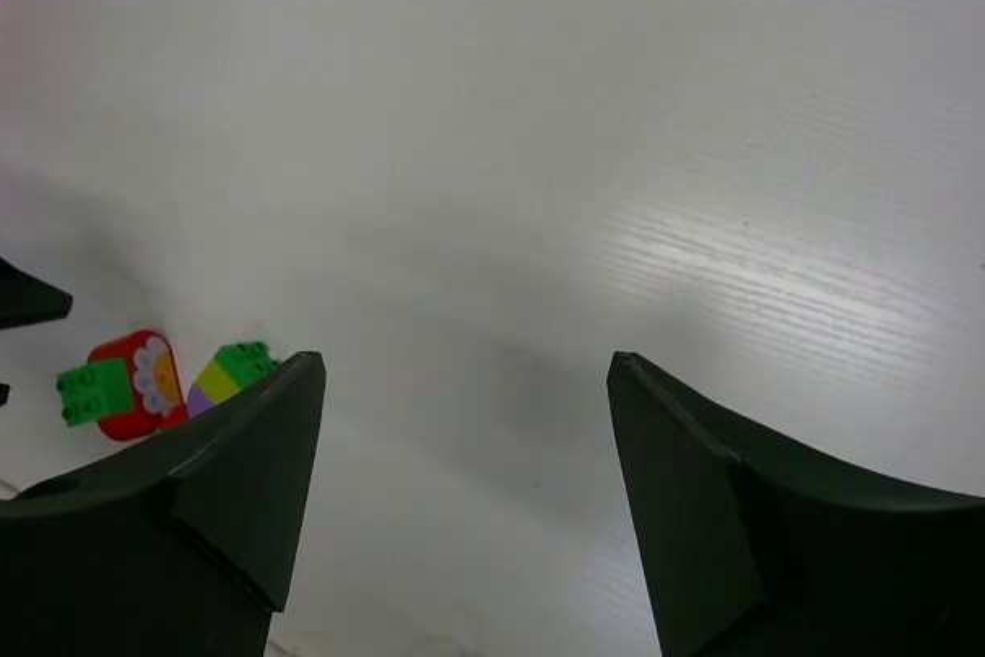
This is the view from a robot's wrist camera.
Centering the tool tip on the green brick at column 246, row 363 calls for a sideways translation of 13 cm to the left.
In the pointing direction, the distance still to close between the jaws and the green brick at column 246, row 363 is 12 cm.
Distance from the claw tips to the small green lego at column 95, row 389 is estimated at 30 cm.
